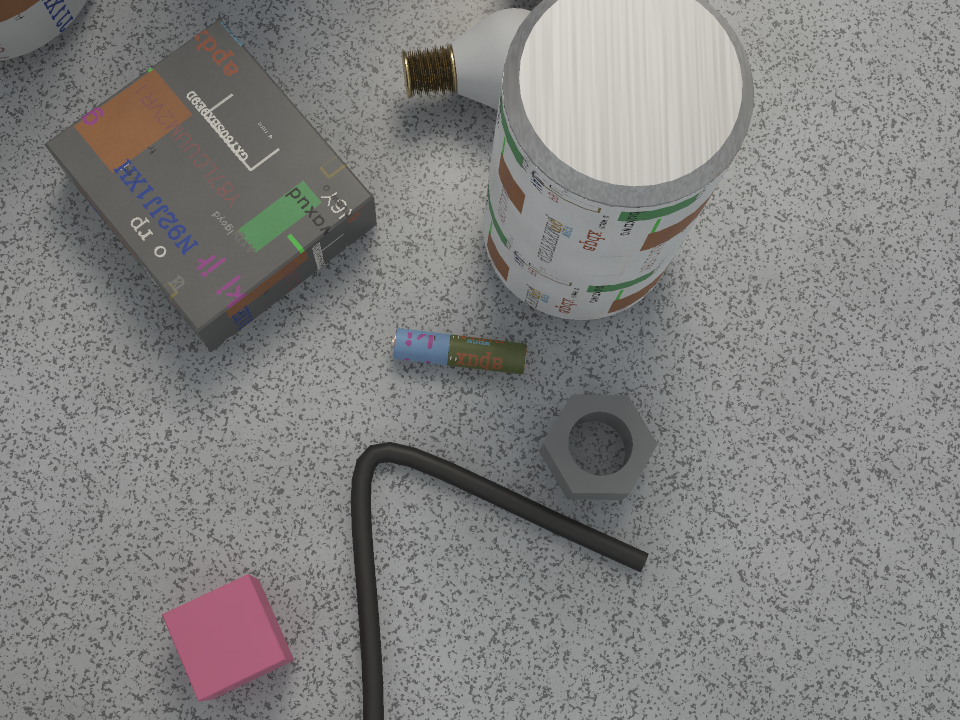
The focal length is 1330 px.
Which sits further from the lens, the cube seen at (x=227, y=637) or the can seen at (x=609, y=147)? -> The cube, it's more distant.
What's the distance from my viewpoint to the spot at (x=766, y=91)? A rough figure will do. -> 48 cm.
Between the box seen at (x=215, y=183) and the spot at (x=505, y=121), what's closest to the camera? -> The spot at (x=505, y=121) is nearer the lens.
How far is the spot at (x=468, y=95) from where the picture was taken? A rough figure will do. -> Close to 45 cm.
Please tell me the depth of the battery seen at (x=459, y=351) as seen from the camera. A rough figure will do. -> The camera is 44 cm from the battery seen at (x=459, y=351).
